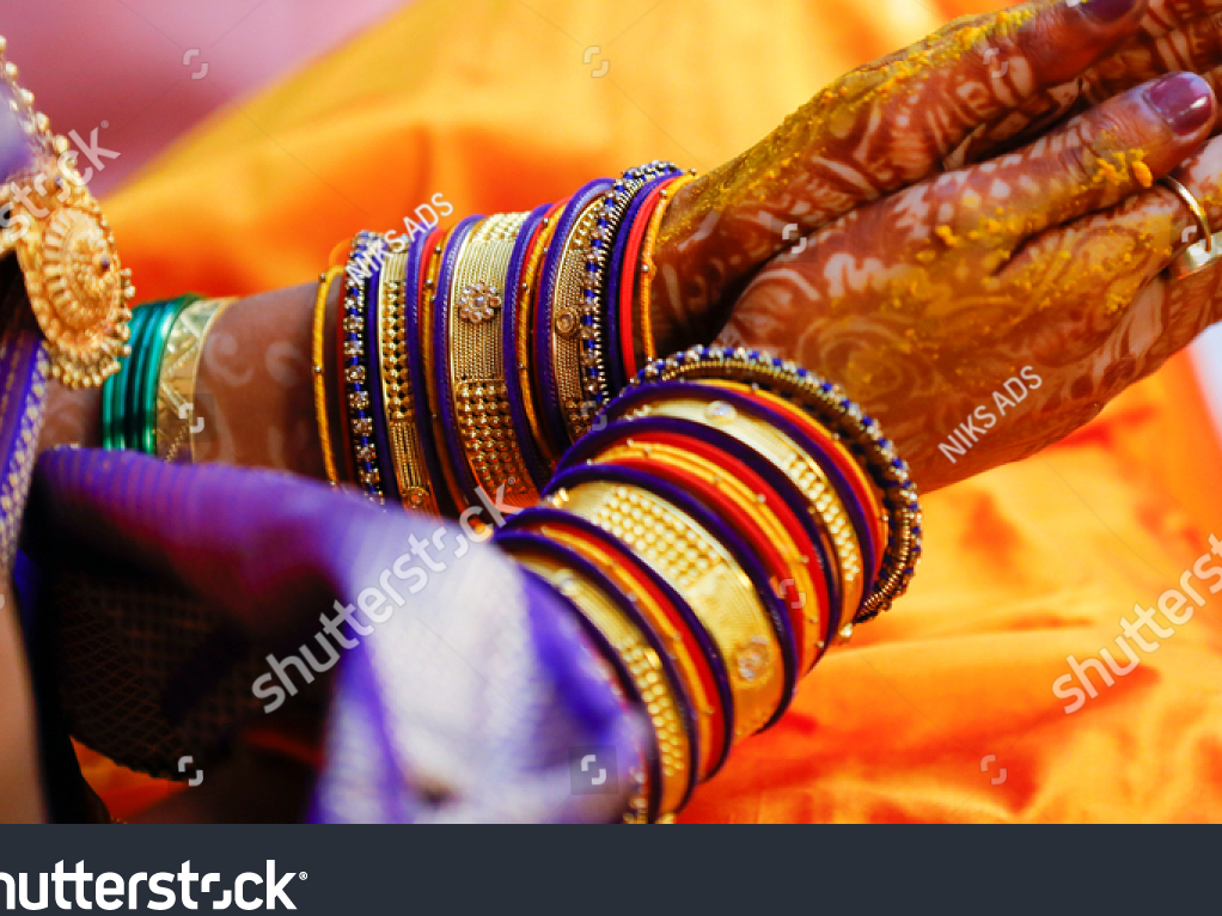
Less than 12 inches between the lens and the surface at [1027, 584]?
No
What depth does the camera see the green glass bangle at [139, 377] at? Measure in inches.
18.9 inches
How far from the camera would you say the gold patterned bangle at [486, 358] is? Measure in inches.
18.0 inches
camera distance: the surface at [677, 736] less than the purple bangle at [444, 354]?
Yes
